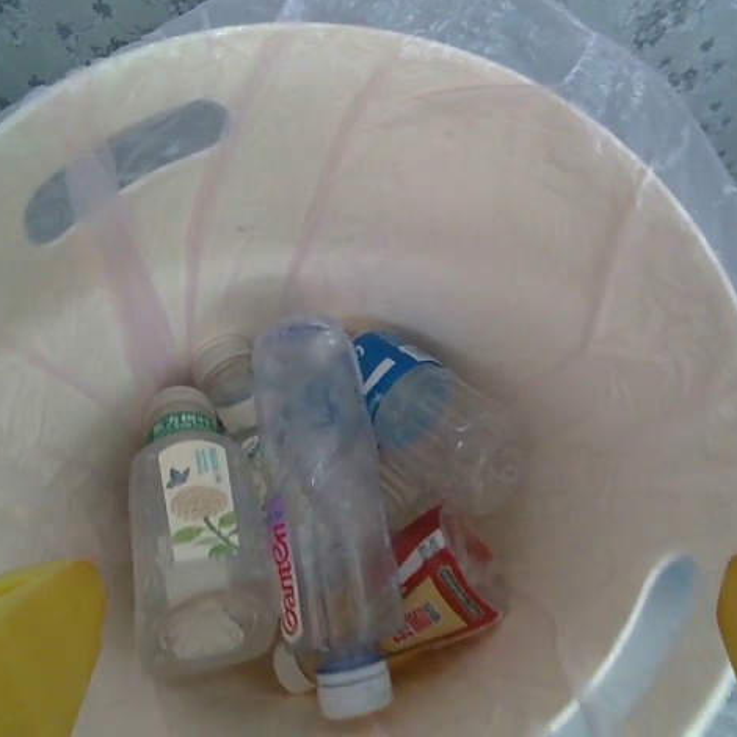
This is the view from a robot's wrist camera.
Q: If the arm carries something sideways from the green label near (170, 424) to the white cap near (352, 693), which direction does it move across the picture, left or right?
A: right
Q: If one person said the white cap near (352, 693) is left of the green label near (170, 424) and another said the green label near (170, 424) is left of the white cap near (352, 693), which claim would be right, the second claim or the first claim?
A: the second claim
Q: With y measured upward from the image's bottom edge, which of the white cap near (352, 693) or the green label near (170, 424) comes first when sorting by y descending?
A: the green label
